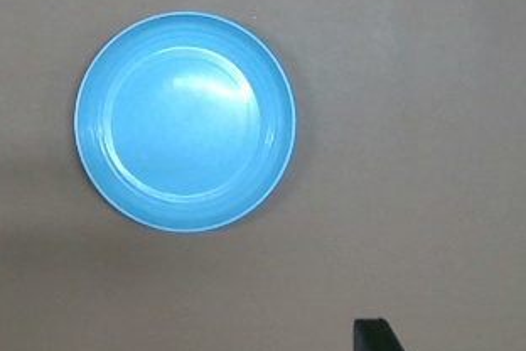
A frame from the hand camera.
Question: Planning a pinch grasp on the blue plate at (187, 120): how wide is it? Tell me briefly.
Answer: Around 198 mm, I'd say.

